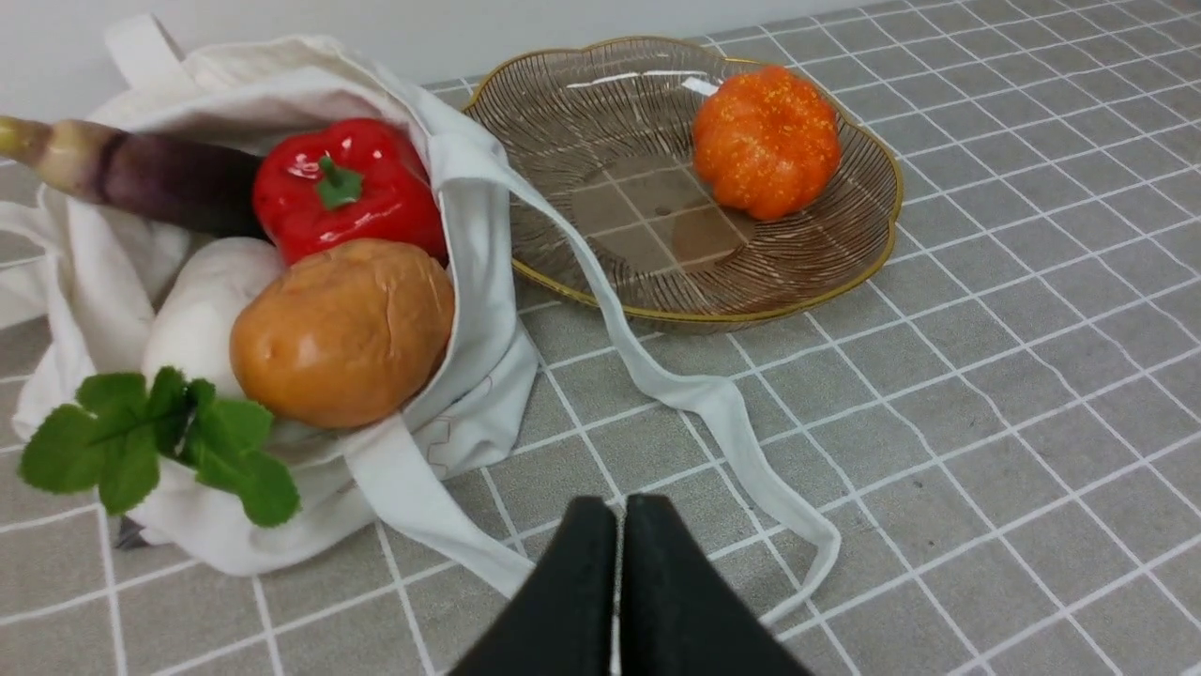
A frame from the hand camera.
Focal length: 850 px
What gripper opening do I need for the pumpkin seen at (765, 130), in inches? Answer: 3.2
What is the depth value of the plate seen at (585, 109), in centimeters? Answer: 52.7
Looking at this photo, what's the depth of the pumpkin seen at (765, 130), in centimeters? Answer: 45.8
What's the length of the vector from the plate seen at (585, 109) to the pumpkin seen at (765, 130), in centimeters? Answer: 12.4
